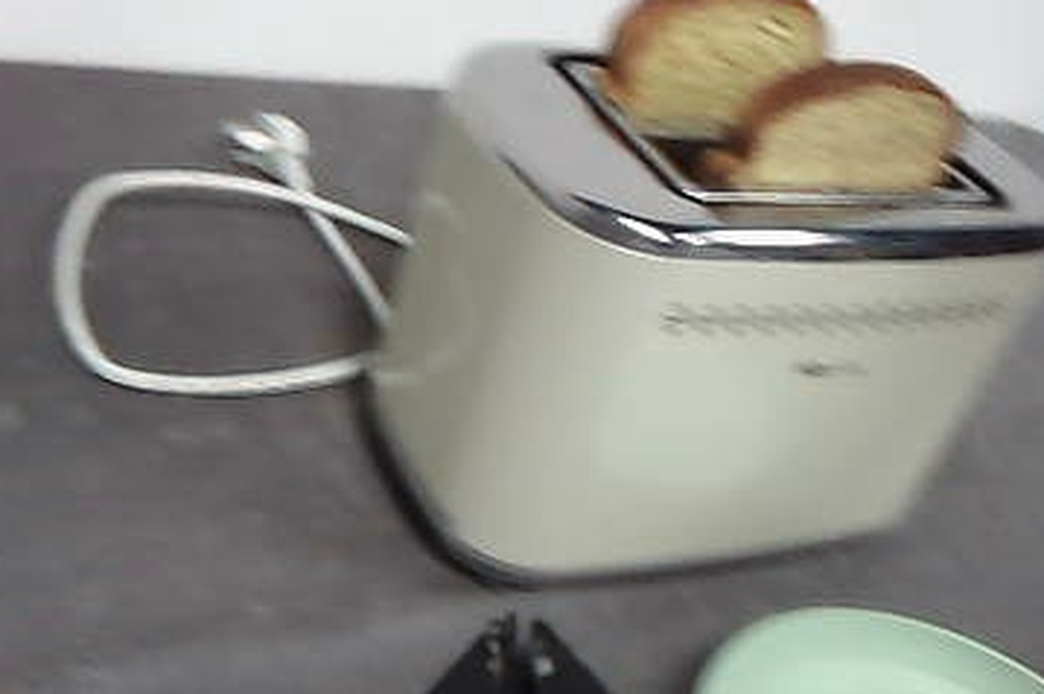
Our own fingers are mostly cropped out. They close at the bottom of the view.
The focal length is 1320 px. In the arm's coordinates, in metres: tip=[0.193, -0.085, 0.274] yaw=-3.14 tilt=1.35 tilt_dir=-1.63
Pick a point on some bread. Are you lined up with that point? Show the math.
Bread: at (838, 132)
Spot straight below the gripper: below the picture
Offset right in the picture: about 0.132 m
Offset up in the picture: about 0.347 m
Picture right, in the arm's axes = (cos(yaw), sin(yaw)) = (cos(-3.14), sin(-3.14)) = (-1.000, -0.002)
Picture up, in the arm's axes = (-sin(yaw), cos(yaw)) = (0.002, -1.000)
Move = offset right * picture right + offset up * picture up = 0.132 * (-1.000, -0.002) + 0.347 * (0.002, -1.000) = (-0.131, -0.347) m
Goal = tip + move = (0.193, -0.085) + (-0.131, -0.347) = (0.062, -0.432) m
Distance to move = sqrt((-0.131)^2 + (-0.347)^2) = 0.371 m
Lined up (within 0.02 m)? 0.371 >= 0.02, so no
